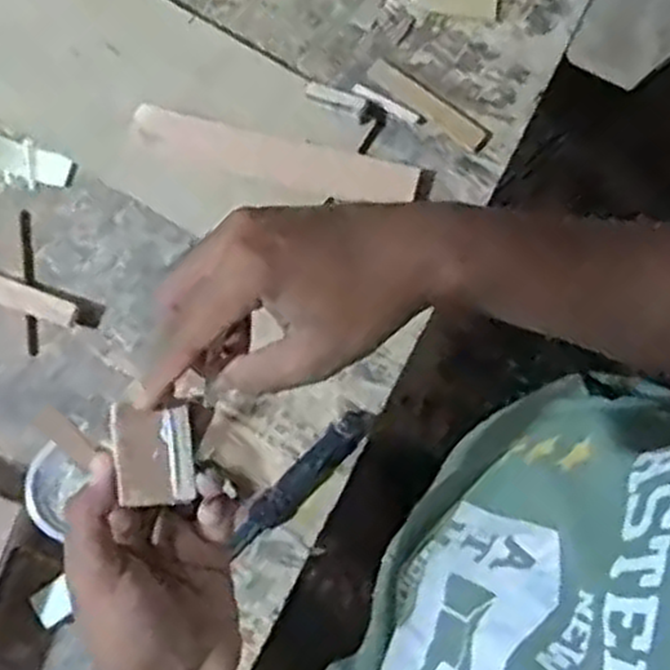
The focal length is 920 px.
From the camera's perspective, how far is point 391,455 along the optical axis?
1.520 m

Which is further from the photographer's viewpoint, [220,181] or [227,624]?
[220,181]

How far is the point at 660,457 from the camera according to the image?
34.4 centimetres

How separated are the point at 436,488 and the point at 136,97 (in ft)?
1.292

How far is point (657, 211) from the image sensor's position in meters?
1.619

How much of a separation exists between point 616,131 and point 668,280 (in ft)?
3.813

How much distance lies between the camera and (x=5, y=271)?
73.4 cm

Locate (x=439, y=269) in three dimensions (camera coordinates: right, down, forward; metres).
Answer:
(0.045, -0.028, 0.395)

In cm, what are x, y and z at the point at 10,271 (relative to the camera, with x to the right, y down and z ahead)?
(-26.0, -5.1, 73.6)

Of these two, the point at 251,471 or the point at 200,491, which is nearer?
the point at 200,491

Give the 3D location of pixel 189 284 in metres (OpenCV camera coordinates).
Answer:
(-0.063, -0.022, 0.398)

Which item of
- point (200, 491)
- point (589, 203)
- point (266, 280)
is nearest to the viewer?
point (266, 280)

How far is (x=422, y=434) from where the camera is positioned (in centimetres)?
151.7

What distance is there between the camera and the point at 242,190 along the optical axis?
72.0cm

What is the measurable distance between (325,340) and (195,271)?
0.210ft

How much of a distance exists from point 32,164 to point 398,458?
0.915 m

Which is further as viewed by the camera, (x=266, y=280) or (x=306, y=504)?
(x=306, y=504)

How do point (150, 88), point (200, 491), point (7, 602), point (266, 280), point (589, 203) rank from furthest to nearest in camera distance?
1. point (589, 203)
2. point (150, 88)
3. point (7, 602)
4. point (200, 491)
5. point (266, 280)

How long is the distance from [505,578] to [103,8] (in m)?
0.584

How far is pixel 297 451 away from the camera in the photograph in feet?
2.323

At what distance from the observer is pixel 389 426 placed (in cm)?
151.8

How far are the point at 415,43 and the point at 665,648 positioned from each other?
58.8 centimetres

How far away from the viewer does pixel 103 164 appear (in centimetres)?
73.7
